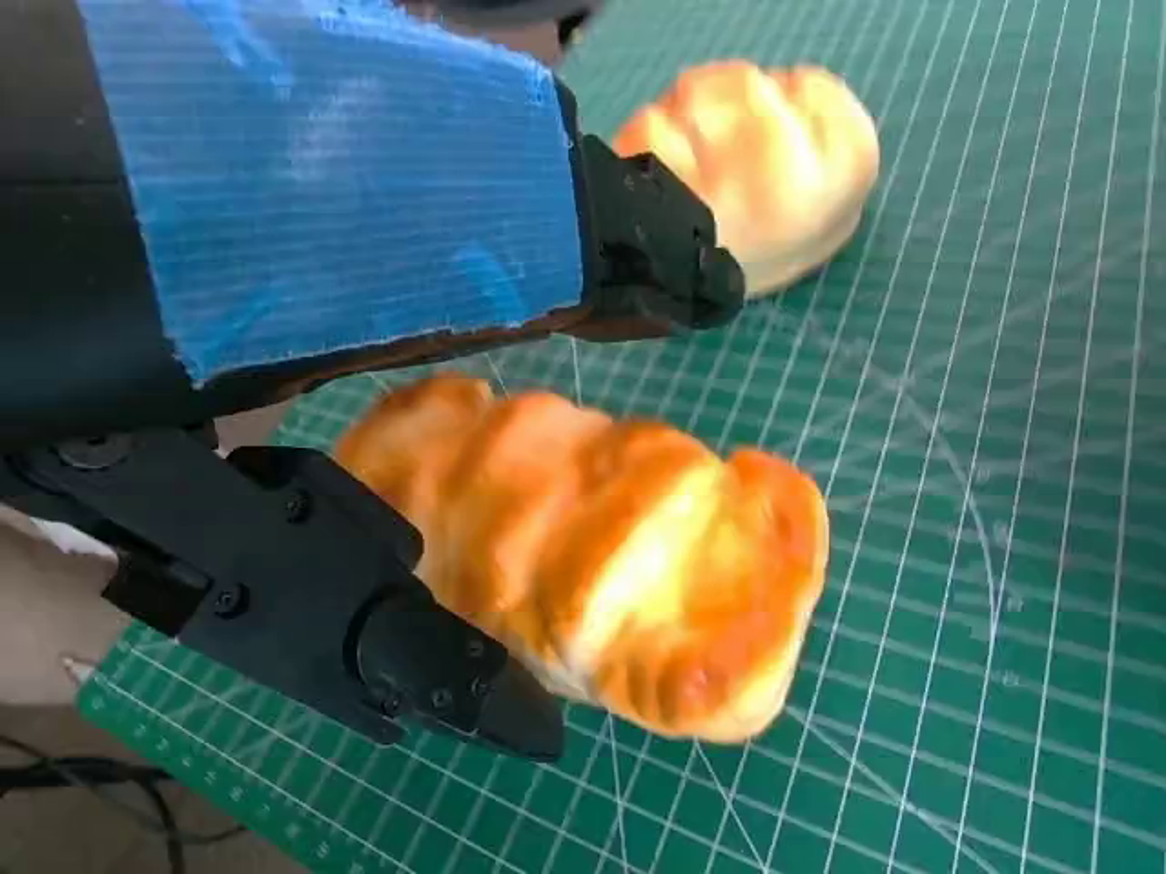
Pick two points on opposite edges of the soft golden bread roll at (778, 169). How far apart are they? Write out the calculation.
Real span ≈ 6.4 cm
Edges: (687, 71), (844, 241)
Span in pixels = √((844 - 687)² + (241 - 71)²) = 231 px
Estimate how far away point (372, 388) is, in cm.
23.3
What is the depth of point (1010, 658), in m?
0.137
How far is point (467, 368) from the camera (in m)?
0.225
